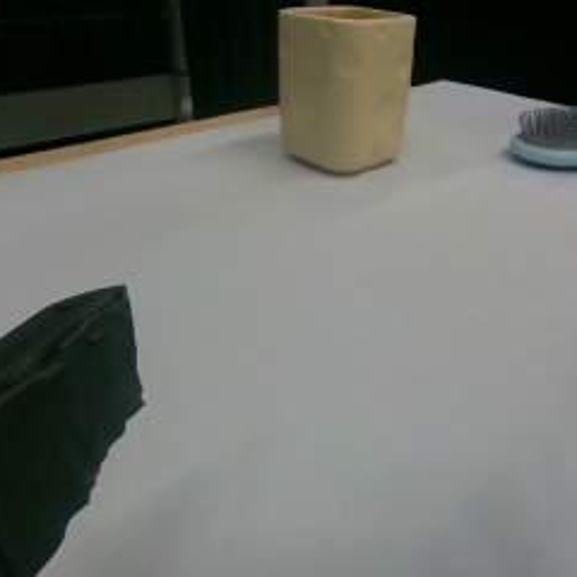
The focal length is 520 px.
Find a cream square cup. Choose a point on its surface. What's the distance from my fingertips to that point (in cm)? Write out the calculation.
Where the fingertips would meet: pixel (388, 323), depth ≈ 11.4 cm
Cream square cup: pixel (344, 51), depth ≈ 36.1 cm
Forward = object depth - fingertip depth = 36.1 - 11.4 = 24.7 cm
Right of the fingertips ≈ -0.9 cm
Down from the fingertips ≈ -17.2 cm
Total distance = sqrt(forward^2 + right^2 + down^2) = sqrt(24.7^2 + (-0.9)^2 + (-17.2)^2) = 30.1 cm
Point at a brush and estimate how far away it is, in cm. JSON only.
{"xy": [570, 138], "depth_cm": 45.0}
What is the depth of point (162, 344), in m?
0.232
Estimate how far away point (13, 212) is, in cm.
33.8
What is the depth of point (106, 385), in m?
0.082
